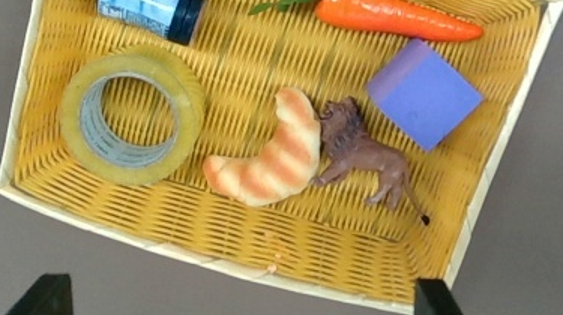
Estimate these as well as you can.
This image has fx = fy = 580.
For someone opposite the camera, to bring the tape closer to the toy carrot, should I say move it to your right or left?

Left

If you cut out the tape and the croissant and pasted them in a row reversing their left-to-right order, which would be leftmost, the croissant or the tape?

The croissant

